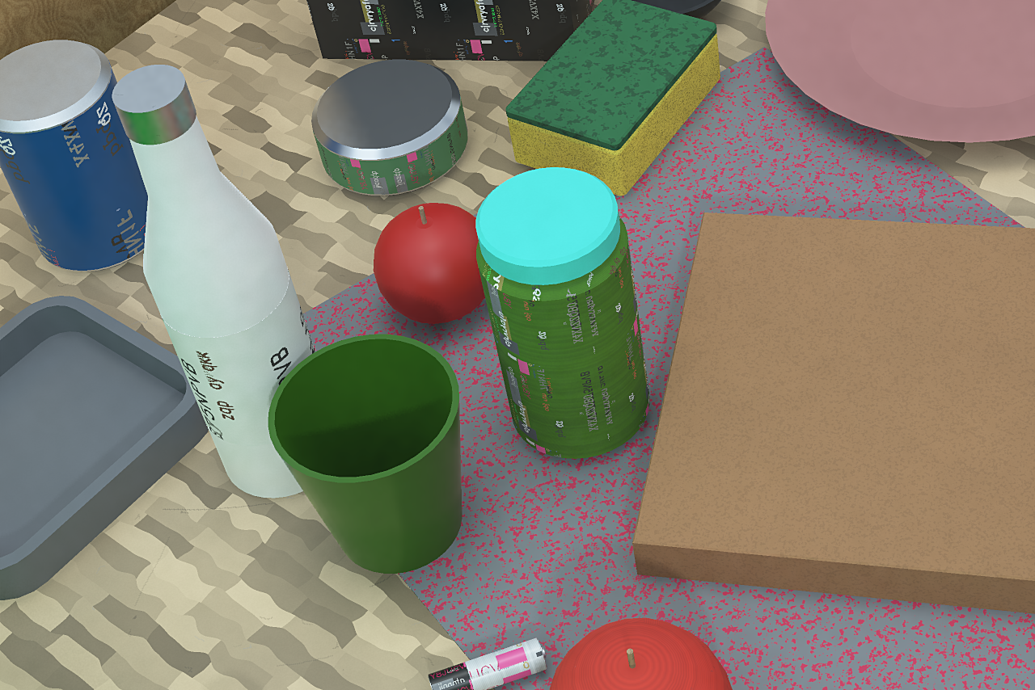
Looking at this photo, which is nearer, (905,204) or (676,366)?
(676,366)

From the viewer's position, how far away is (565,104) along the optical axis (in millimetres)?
984

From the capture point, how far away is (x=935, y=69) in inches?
40.03

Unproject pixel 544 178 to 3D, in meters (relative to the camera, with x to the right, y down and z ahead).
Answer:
(0.012, -0.074, 0.804)

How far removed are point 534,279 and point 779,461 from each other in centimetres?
14.3

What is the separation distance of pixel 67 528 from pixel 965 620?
0.41 m

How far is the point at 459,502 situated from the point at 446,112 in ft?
0.86

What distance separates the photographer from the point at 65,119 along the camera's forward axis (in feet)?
3.05

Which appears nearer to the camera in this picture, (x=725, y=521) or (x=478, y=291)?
(x=725, y=521)

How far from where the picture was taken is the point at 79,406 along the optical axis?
0.94m

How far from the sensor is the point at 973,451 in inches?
31.72

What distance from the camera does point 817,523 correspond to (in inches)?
31.15

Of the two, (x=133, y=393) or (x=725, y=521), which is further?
(x=133, y=393)

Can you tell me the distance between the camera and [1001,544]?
770mm

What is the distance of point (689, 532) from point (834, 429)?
0.09 metres

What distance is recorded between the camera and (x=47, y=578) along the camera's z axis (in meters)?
0.86

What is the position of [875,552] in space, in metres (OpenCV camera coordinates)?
(0.153, 0.089, 0.777)
